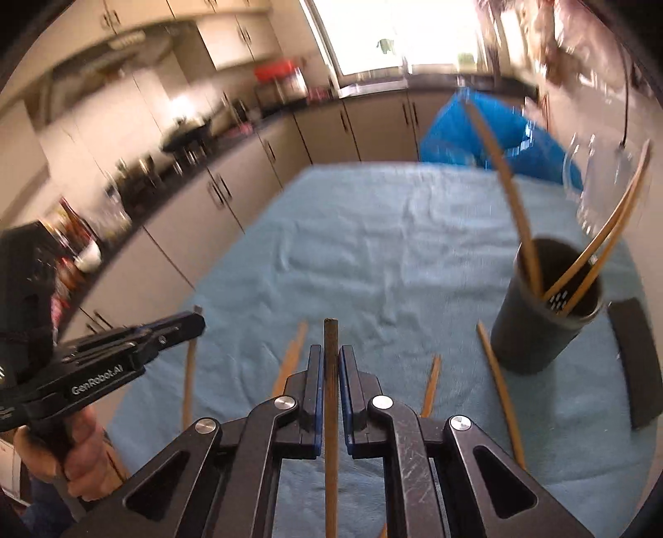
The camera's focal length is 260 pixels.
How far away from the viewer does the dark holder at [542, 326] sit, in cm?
roughly 12.2 cm

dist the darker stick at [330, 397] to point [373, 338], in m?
roughly 0.141 m

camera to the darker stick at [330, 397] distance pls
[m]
roughly 0.112 m

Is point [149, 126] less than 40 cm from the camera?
no

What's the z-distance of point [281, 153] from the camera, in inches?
roughly 52.5 in

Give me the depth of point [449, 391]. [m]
roughly 0.189 m

